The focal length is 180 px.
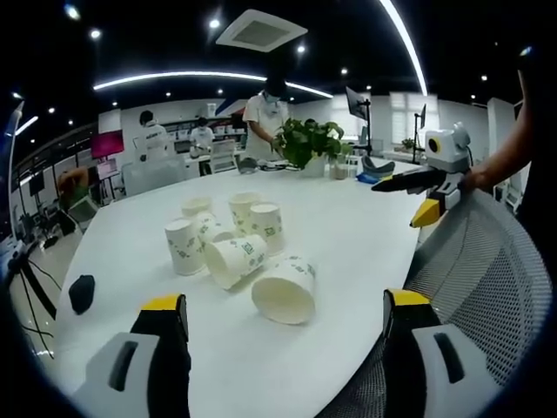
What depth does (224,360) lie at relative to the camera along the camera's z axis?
0.141 m

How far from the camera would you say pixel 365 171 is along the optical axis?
796 millimetres

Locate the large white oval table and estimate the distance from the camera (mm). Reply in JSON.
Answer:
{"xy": [348, 235], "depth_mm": 379}

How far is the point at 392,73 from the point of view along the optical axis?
10.641 feet

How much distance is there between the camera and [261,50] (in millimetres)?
2162

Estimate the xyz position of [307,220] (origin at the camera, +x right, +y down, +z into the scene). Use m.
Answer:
(0.063, 0.031, 0.460)

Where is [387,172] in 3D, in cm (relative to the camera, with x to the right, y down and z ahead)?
(47.2, -15.9, 71.9)

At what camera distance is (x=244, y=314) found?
20.7 cm

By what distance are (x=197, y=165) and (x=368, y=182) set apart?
105.06 inches

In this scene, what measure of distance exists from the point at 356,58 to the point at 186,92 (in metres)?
4.677

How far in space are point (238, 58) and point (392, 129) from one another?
181.87 inches

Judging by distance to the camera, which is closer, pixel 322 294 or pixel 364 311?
pixel 364 311

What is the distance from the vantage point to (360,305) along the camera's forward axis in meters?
0.207

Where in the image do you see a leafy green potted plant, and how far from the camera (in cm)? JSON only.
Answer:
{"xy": [311, 141], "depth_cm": 80.2}

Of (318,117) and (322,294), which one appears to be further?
(318,117)

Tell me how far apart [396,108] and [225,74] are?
15.666 feet

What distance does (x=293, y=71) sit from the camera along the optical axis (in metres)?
3.798

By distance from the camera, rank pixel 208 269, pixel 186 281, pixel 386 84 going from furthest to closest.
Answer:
1. pixel 386 84
2. pixel 208 269
3. pixel 186 281

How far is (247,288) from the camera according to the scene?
252 millimetres
